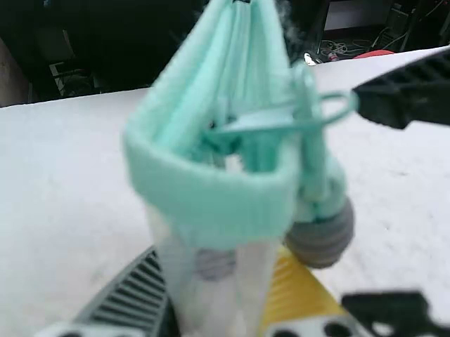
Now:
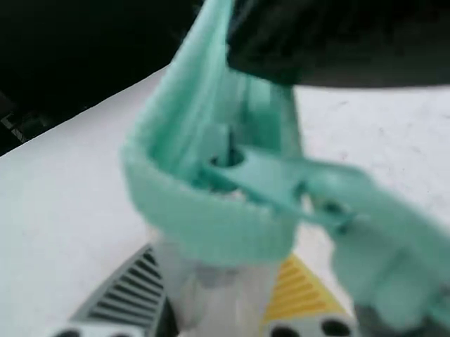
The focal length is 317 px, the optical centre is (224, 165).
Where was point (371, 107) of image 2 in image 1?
[427, 179]
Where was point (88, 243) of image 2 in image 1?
[106, 202]
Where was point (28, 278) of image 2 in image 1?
[35, 213]
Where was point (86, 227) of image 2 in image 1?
[109, 186]
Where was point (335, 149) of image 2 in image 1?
[379, 206]
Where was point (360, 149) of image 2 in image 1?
[405, 216]
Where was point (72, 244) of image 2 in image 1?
[89, 197]
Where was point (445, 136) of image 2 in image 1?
out of view
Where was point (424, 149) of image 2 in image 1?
out of view
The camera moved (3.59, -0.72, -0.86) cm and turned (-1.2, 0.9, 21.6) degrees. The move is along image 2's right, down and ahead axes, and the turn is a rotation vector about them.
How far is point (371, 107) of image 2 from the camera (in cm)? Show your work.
Match in image 1: (427, 179)
Lens distortion: small
Corrected for the turn = (427, 179) rotated by (1.2, -0.9, -21.6) degrees = (410, 98)
Shift in x = 410 − 371 = 39 px
Pixels from centre = 410 − 224 = 186 px
Depth = (focal length × move right − pixels from centre × move ahead) ÷ shift = (317 × 3.59 − 186 × (-0.86)) ÷ 39 = (1138.03 − (-159.96)) ÷ 39 = 1297.99 ÷ 39 = 33.3 cm
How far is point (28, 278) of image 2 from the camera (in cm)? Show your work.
Match in image 1: (35, 213)
Lens distortion: small
Corrected for the turn = (35, 213) rotated by (1.2, -0.9, -21.6) degrees = (59, 274)
Shift in x = 59 − 28 = 31 px
Pixels from centre = 59 − 224 = -165 px
Depth = (focal length × move right − pixels from centre × move ahead) ÷ shift = (317 × 3.59 − (-165) × (-0.86)) ÷ 31 = (1138.03 − 141.9) ÷ 31 = 996.13 ÷ 31 = 32.1 cm
